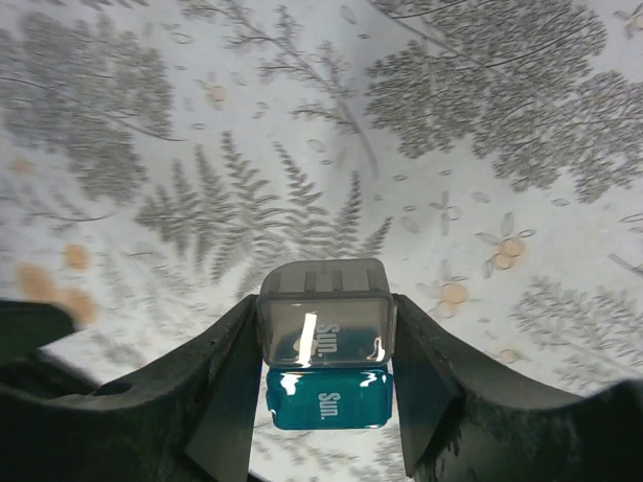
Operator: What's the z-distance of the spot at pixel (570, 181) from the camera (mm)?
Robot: 189
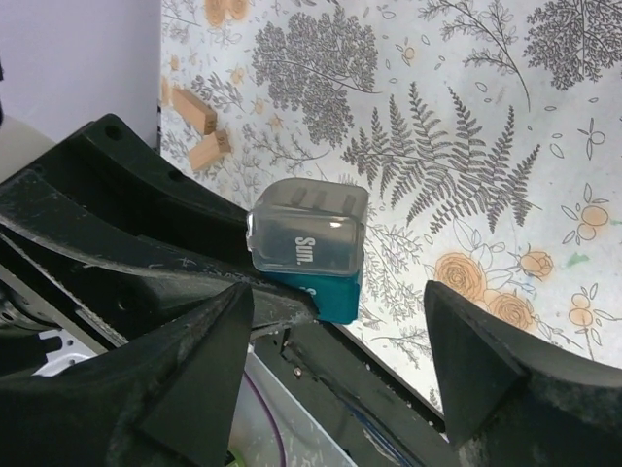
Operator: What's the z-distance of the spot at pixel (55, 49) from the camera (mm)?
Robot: 552
